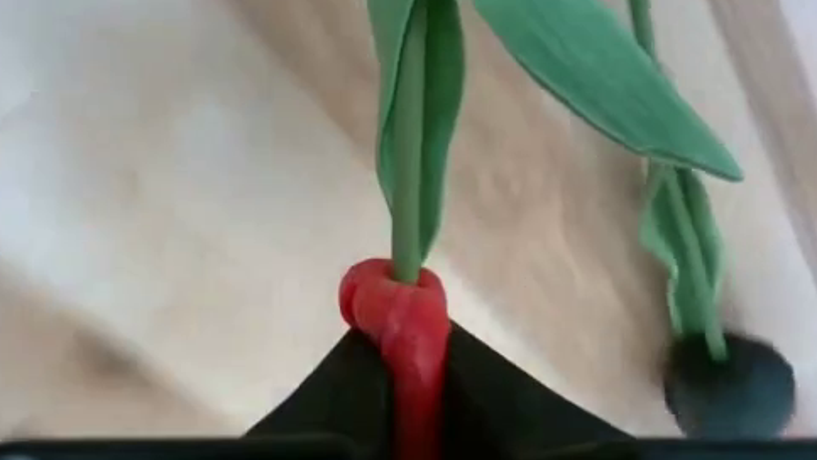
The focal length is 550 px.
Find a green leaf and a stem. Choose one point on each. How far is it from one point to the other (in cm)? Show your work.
Green leaf: pixel (411, 0), depth ≈ 9.5 cm
Stem: pixel (411, 68), depth ≈ 9.8 cm
Difference in the image plane ≈ 1.1 cm
Depth difference = 9.8 - 9.5 = 0.3 cm
Total distance = sqrt(difference in the image plane^2 + depth difference^2) = sqrt(1.1^2 + 0.3^2) = 1.1 cm
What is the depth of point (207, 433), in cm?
17.8
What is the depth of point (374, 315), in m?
0.085
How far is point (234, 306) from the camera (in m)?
0.156
